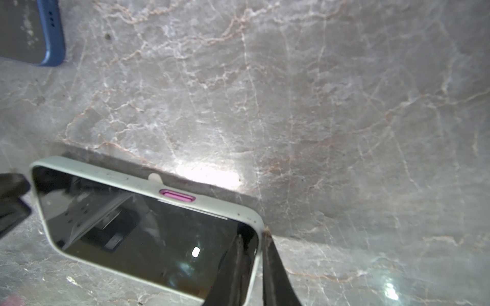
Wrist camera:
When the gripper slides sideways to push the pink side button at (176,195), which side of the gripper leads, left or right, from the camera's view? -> Left.
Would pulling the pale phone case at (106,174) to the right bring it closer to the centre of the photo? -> Yes.
